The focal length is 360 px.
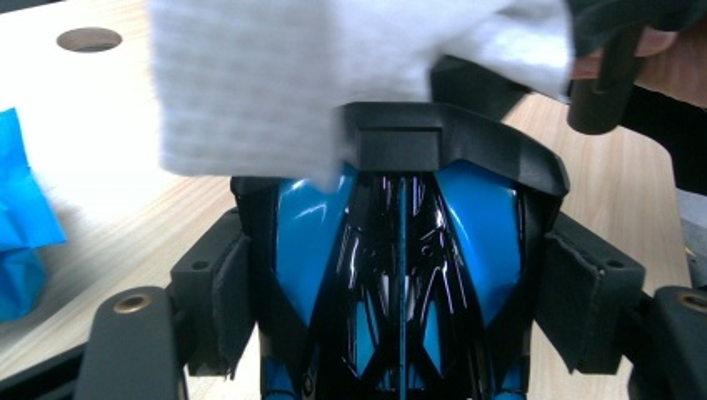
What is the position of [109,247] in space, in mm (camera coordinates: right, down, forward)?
(-131, 25, 192)

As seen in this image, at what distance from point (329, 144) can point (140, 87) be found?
0.287m

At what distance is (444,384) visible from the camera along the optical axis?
74 millimetres

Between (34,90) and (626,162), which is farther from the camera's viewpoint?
(626,162)

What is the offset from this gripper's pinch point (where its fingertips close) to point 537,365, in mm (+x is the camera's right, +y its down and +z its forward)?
(86, 79, 74)

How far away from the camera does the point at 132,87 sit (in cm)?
28.9

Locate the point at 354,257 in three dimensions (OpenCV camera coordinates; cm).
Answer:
(0.0, 1.2, 7.5)

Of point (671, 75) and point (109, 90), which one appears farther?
point (109, 90)

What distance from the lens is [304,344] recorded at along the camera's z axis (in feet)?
0.252

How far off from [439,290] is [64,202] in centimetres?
22.8

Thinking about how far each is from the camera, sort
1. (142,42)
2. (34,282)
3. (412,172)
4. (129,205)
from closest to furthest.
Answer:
(412,172), (34,282), (129,205), (142,42)

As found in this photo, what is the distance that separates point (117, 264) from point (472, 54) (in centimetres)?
19.6

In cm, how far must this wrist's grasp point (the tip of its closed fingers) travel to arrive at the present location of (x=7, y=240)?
14.7

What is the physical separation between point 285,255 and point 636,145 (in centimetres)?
41.9

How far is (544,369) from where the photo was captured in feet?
0.612

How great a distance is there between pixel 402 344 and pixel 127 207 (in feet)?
0.655

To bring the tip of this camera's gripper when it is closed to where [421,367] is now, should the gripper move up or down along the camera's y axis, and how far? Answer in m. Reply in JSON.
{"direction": "down", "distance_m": 0.027}

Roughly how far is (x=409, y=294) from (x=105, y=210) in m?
0.204

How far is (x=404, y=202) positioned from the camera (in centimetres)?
7.3

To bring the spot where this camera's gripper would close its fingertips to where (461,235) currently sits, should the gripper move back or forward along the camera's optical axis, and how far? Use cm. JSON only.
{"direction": "back", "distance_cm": 4.0}

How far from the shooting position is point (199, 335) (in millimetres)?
68

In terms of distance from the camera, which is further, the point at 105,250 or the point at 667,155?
the point at 667,155

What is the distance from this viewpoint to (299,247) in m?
0.077

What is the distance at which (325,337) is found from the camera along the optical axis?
0.077m

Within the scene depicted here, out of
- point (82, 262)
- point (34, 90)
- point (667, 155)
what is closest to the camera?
point (82, 262)

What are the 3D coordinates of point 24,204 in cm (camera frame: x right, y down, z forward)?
(-14.3, 0.2, 15.6)

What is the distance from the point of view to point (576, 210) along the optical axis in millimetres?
277
